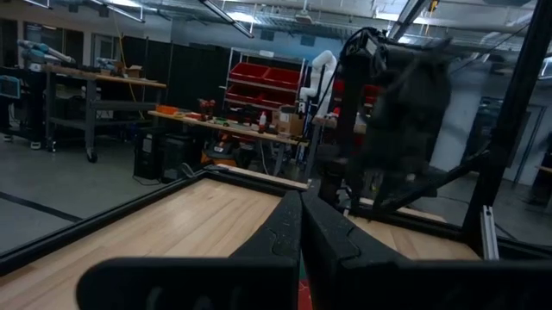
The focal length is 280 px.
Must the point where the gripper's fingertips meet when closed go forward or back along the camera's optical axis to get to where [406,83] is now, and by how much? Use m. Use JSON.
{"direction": "forward", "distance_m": 0.252}

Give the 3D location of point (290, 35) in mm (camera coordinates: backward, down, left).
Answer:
(-5054, -2214, -225)

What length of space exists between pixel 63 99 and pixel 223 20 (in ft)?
9.489

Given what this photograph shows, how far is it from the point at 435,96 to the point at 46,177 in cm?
349.9

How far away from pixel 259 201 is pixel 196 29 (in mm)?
5230

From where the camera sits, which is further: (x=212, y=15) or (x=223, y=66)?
(x=212, y=15)

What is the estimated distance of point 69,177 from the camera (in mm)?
2862

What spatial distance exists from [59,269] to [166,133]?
314.6cm

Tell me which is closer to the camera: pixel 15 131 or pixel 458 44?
pixel 15 131

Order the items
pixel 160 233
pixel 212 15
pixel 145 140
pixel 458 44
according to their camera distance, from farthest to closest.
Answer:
pixel 212 15 → pixel 458 44 → pixel 145 140 → pixel 160 233

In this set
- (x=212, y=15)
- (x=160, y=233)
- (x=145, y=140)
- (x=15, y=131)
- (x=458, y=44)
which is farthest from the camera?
(x=212, y=15)

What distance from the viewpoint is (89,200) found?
247.3cm

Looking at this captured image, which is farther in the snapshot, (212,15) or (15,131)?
(212,15)

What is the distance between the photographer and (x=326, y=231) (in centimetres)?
7.2

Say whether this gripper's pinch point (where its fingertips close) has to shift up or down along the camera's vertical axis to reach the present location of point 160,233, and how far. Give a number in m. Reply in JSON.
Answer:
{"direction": "down", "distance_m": 0.115}

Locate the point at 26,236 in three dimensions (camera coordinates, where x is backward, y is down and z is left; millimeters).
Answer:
(-1848, 529, 1682)

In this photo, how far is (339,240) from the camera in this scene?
2.60 inches

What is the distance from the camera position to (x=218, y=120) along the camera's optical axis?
3499mm

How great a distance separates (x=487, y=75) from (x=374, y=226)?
5.404 m

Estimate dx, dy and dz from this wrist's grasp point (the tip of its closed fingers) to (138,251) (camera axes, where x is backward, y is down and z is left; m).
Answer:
(-0.312, 0.125, 0.222)

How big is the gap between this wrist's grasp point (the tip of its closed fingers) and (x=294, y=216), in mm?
29

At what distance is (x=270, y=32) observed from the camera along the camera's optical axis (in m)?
5.074

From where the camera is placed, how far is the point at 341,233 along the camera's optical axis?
0.069m

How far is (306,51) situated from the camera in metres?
5.058

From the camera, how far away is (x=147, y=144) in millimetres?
3192

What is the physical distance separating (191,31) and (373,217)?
5.354 m

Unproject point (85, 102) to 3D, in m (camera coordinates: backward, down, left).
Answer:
(-3.504, -0.704, 2.433)
